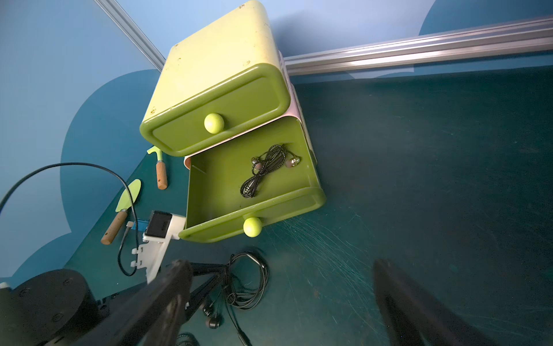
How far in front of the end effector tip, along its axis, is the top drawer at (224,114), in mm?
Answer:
185 mm forward.
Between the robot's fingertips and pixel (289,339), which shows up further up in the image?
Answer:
The robot's fingertips are further up in the image.
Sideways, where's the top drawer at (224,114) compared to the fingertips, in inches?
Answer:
For the top drawer at (224,114): 3 in to the left.
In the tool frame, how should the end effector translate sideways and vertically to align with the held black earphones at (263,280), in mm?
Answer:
The sideways and vertical offset from the gripper's axis to the held black earphones at (263,280) is 21 mm to the left and 204 mm down.
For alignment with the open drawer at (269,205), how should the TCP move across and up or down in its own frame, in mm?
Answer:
In the gripper frame, pointing the fingers straight at the open drawer at (269,205) calls for a shift of 9 mm to the left and 55 mm down.
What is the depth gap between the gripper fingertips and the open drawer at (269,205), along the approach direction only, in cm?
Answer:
It's 12 cm.
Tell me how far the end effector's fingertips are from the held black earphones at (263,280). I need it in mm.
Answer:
Around 246 mm to the held black earphones at (263,280).
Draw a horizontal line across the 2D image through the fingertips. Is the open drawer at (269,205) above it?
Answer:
Yes.
